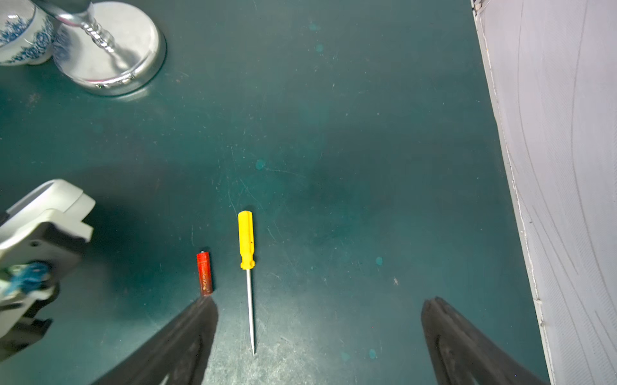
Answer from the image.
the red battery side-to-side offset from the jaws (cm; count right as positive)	-14.3
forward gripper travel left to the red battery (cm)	15.2
